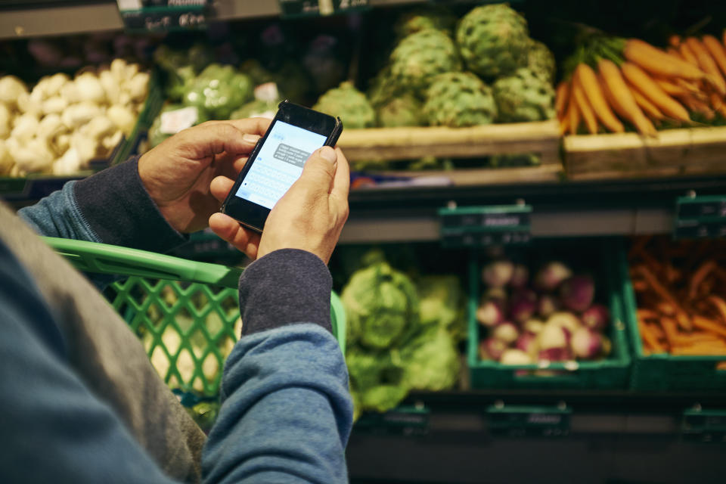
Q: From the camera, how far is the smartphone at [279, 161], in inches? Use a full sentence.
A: The z-distance from the camera to the smartphone at [279, 161] is 22.3 inches.
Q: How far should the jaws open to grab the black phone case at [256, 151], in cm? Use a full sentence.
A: The physical width of the black phone case at [256, 151] comes out to 6.4 centimetres.
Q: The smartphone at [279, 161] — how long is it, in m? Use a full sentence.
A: At its longest, the smartphone at [279, 161] measures roughly 0.113 metres.
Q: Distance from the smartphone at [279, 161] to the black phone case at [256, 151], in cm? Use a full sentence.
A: Between the black phone case at [256, 151] and the smartphone at [279, 161], the distance is 2.2 centimetres.
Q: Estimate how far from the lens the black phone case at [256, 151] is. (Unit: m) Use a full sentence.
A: In this image, the depth of the black phone case at [256, 151] is roughly 0.570 metres.
